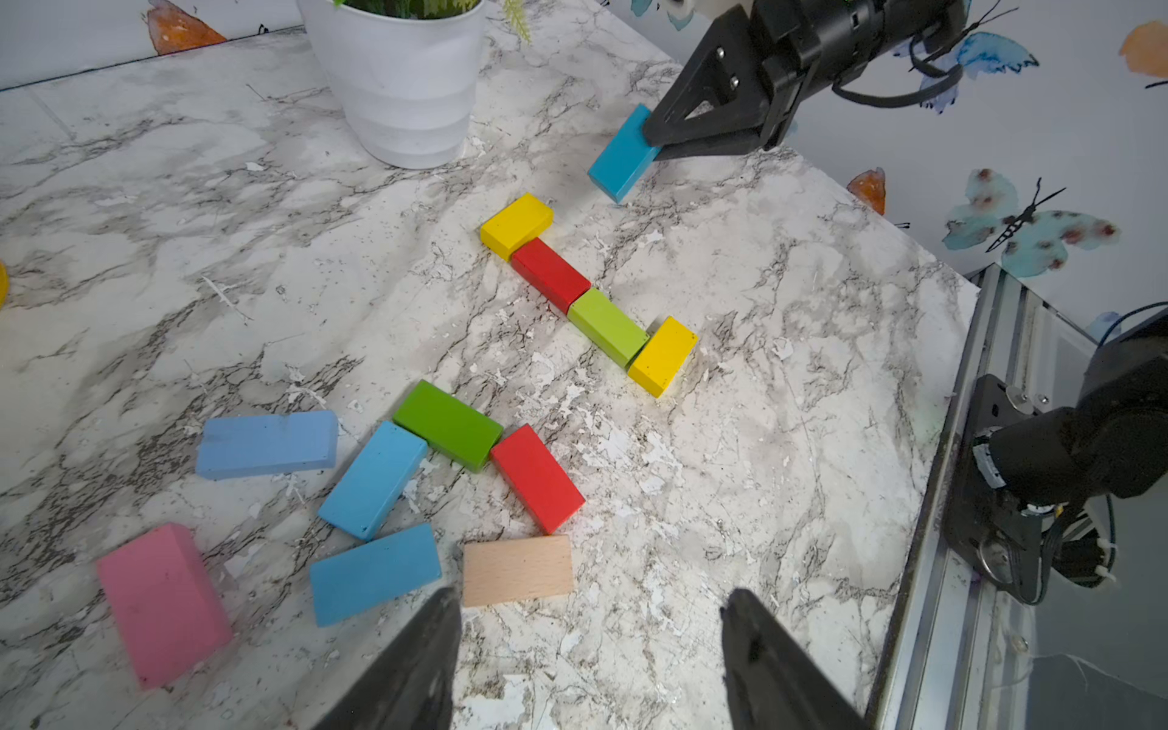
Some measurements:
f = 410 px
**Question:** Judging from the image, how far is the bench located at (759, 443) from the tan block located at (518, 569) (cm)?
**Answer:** 20.2 cm

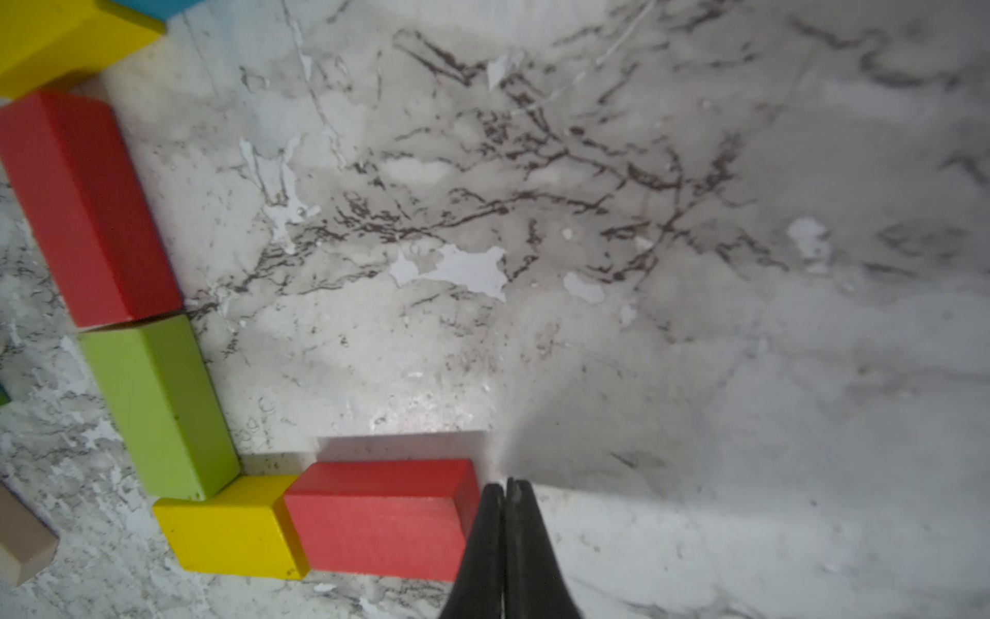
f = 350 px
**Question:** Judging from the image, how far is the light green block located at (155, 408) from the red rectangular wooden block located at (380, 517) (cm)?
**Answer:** 8.3 cm

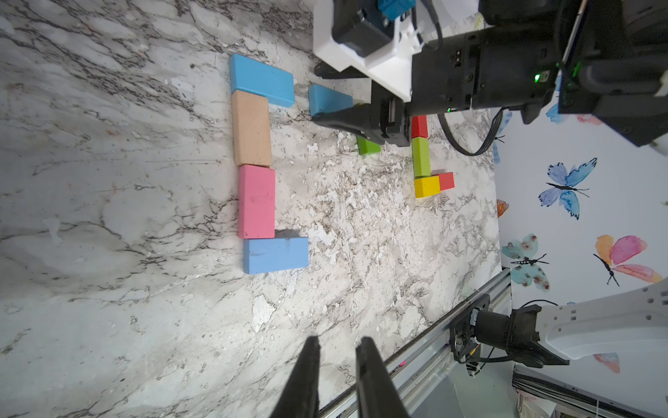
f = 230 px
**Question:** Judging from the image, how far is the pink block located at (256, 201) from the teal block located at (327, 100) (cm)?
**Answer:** 14.0 cm

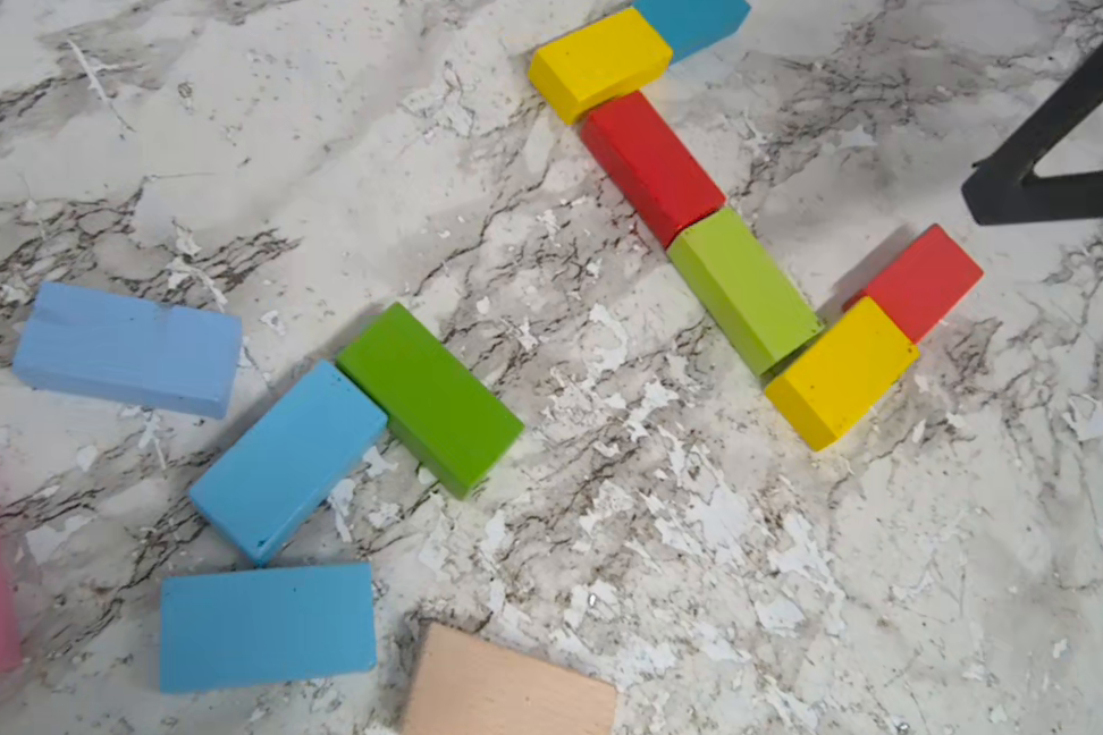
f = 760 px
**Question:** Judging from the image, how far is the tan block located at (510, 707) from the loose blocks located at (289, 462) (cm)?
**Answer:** 9.3 cm

